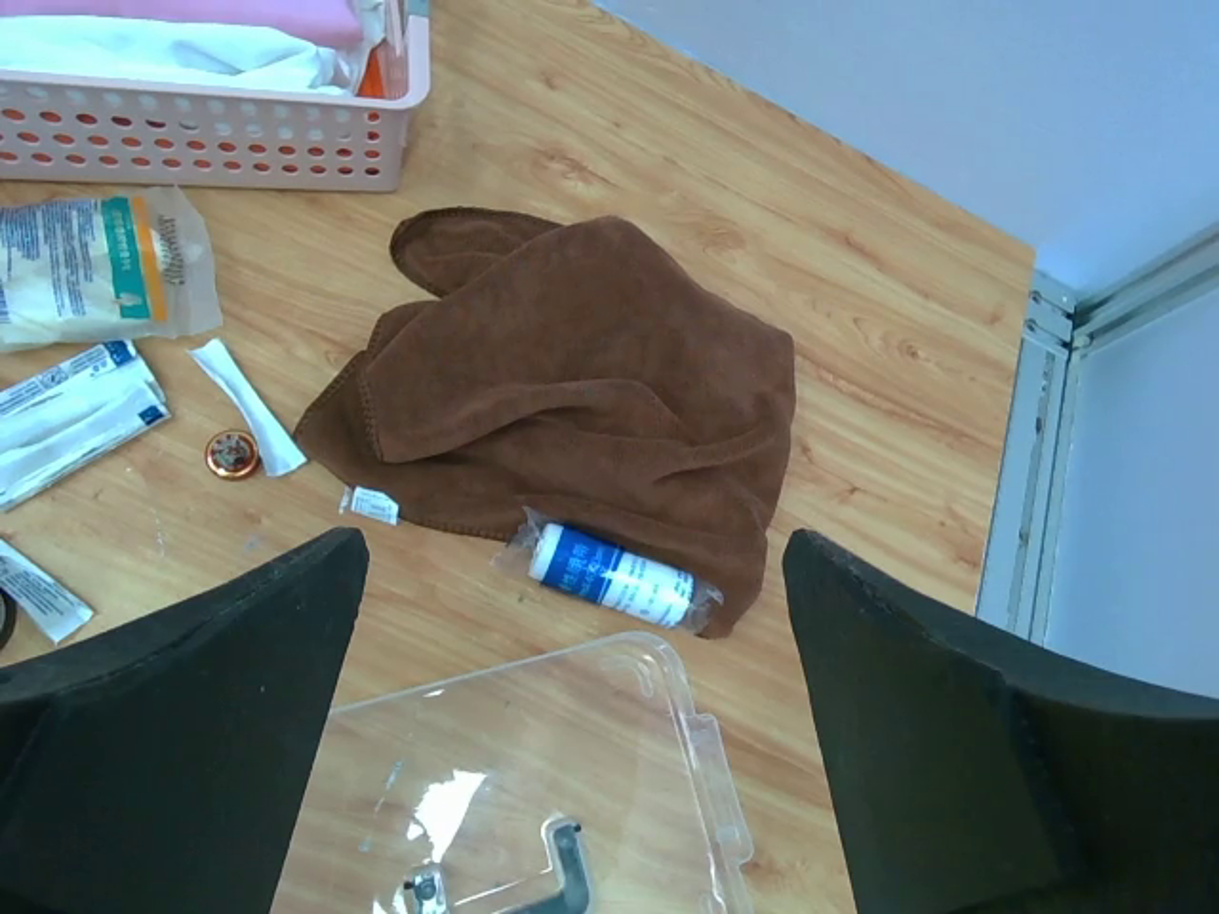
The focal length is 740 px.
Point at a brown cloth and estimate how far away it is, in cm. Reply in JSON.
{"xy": [574, 381], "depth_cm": 40.4}
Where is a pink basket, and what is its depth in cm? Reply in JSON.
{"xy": [69, 128], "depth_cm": 35.9}
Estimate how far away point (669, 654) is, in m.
0.400
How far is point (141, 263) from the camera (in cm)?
38.1
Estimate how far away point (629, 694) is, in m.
0.391
